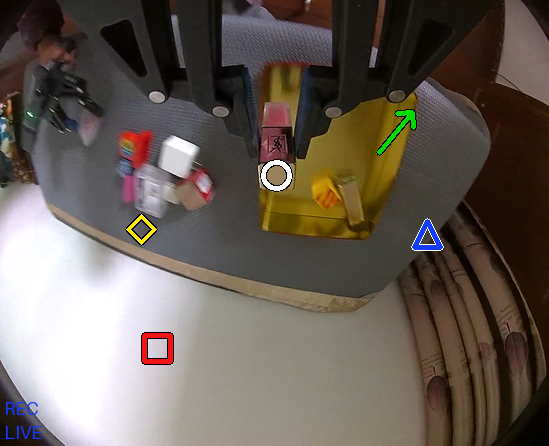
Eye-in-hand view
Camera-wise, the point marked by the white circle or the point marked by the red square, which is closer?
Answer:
The point marked by the white circle.
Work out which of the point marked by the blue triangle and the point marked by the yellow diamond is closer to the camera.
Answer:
The point marked by the blue triangle.
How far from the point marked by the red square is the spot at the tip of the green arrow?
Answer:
638 mm.
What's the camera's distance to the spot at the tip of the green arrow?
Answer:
189 mm.
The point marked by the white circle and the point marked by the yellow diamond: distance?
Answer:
492 mm.
